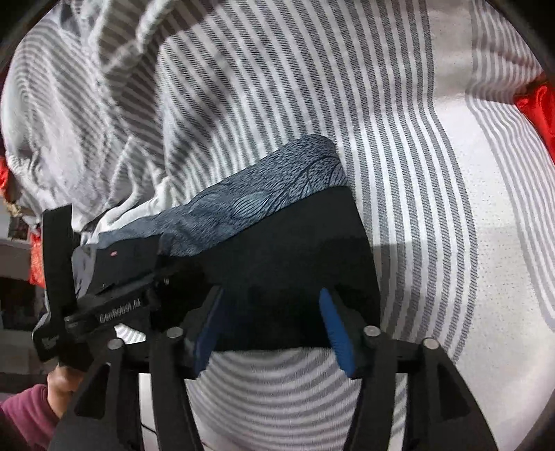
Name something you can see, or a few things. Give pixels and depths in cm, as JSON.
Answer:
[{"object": "pants", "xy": [295, 250], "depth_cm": 15.7}]

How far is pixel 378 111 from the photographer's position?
16.8 centimetres

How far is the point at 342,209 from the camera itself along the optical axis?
0.150m

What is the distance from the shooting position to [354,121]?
0.589 feet

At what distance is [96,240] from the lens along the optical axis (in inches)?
20.08

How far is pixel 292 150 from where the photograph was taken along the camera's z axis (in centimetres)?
16.6

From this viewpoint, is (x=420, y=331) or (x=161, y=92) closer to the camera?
(x=420, y=331)

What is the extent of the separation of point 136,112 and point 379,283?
337mm

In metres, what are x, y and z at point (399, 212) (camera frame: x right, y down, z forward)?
(0.117, -0.023, 0.173)

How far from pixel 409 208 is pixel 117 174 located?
453 mm

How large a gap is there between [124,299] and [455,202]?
0.978ft

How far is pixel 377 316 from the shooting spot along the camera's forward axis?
0.453 feet

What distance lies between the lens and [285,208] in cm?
16.3

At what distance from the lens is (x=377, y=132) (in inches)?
7.08

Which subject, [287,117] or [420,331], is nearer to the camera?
[420,331]

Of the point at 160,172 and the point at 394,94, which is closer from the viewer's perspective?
the point at 394,94

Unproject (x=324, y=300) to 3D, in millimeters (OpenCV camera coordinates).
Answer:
(27, 34, 110)

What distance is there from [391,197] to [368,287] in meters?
0.092
